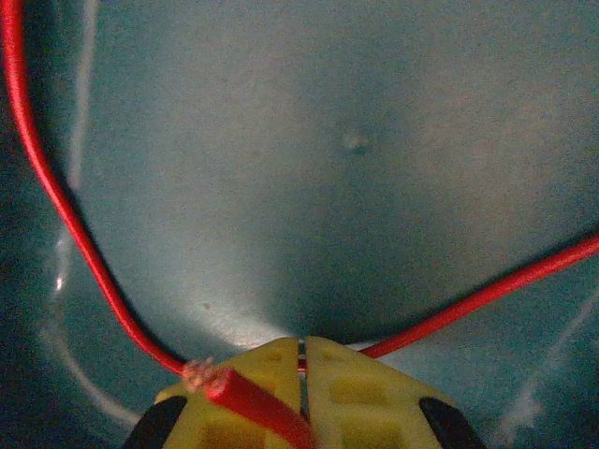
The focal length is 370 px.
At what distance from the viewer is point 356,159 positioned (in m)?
0.081

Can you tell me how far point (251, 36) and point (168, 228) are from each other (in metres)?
0.049

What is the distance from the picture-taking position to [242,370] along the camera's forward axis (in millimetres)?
73

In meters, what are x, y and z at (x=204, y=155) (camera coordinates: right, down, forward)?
(-0.022, -0.016, 0.085)

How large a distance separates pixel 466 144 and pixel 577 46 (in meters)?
0.026

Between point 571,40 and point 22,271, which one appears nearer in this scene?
point 571,40

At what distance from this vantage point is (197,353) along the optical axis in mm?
104

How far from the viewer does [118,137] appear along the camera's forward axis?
0.283 ft

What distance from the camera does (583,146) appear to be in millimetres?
74

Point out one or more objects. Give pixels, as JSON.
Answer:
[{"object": "red cable", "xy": [57, 201]}]

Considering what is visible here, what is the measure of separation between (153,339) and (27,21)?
81 mm

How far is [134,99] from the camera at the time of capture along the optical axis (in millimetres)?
83

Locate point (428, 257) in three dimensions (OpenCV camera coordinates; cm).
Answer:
(3.1, 0.8, 8.6)

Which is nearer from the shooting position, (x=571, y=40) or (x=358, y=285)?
(x=571, y=40)

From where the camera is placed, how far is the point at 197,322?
0.331ft

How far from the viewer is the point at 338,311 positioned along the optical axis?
9.4 cm

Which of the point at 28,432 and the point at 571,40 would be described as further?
the point at 28,432

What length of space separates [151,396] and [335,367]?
0.226ft
